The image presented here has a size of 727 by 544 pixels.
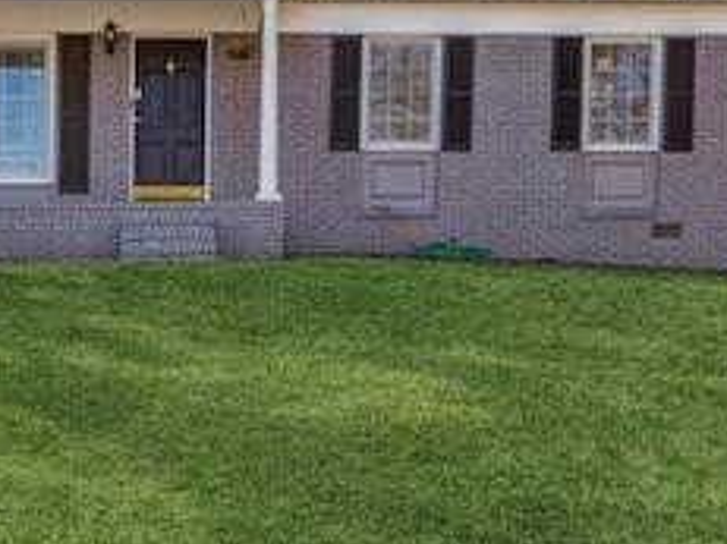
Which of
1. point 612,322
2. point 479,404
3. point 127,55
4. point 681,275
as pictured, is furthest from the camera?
point 127,55

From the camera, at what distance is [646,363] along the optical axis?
7.63 m

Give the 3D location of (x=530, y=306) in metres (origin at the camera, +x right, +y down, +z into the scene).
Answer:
(1.10, 0.24, 9.34)

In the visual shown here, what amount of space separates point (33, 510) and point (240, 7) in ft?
35.4

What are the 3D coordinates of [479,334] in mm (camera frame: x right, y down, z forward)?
(682, 386, 8271)

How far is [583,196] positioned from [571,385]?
27.8ft

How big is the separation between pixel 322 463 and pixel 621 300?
493cm

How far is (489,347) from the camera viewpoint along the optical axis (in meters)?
7.89

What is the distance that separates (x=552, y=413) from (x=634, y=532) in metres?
1.64

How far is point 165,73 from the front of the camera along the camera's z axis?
1491cm

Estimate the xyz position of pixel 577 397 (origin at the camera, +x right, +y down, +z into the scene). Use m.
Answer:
(1.02, 0.62, 6.70)

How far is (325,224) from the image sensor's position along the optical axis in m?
14.8

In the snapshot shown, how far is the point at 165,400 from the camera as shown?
6298 millimetres

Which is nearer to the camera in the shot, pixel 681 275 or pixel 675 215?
pixel 681 275

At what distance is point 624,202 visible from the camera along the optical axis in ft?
50.2

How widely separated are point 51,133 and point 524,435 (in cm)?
986

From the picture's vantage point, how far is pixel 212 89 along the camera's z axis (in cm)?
1487

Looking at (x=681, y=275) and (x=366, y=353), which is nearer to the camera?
(x=366, y=353)

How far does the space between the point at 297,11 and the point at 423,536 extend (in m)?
11.0

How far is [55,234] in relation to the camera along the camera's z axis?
13240mm

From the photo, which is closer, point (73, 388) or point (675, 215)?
point (73, 388)

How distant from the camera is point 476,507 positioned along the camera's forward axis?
4.91m

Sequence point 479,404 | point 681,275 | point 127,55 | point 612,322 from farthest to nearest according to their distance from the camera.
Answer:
point 127,55
point 681,275
point 612,322
point 479,404
